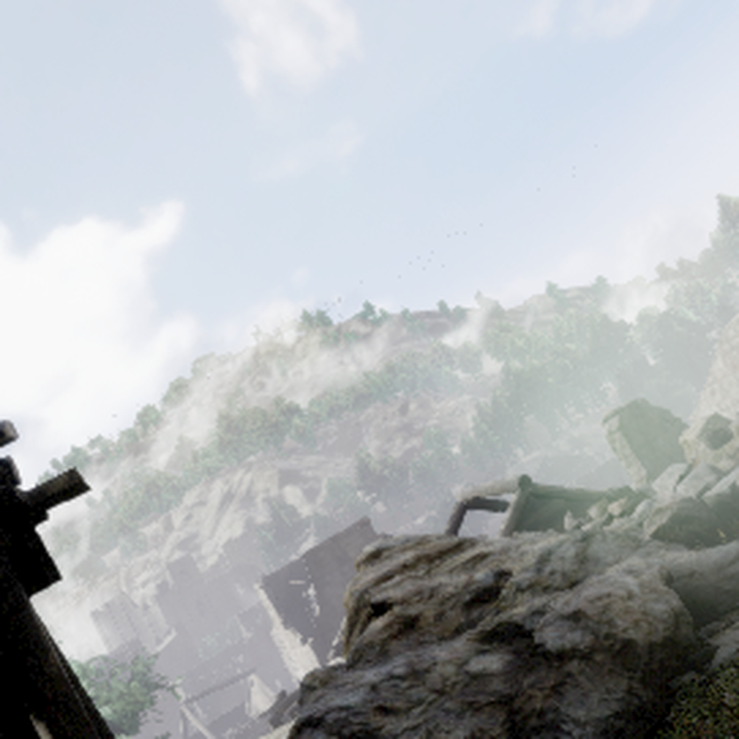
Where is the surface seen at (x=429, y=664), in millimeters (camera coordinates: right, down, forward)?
(333, 1626, 4847)

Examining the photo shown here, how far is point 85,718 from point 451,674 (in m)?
2.50

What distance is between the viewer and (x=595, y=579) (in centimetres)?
518

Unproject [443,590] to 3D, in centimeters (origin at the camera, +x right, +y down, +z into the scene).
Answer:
(51, 151, 600)

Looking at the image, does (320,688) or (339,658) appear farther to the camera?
(339,658)

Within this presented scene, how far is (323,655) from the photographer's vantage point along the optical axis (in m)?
44.0

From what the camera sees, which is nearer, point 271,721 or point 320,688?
point 320,688

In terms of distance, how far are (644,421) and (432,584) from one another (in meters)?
26.1

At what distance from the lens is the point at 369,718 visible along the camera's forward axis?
4.44m

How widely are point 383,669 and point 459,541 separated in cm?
290

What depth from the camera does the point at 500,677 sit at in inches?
185

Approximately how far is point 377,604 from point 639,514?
11.2 ft

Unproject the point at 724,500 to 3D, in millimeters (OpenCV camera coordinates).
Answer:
(2717, 1003, 6718)

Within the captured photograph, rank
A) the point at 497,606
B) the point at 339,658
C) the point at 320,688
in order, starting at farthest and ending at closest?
the point at 339,658 → the point at 497,606 → the point at 320,688

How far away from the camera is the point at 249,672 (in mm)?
57193

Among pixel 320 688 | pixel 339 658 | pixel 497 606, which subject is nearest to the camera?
pixel 320 688

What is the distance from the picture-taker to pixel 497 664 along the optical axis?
15.8 ft

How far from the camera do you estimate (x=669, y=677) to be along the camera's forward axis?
4.63 metres

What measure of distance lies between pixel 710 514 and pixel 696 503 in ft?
0.42

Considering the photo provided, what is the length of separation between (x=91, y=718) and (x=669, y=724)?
3.84 meters

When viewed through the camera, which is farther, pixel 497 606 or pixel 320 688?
pixel 497 606

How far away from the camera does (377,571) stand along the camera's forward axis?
7.14m

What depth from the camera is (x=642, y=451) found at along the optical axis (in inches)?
1172
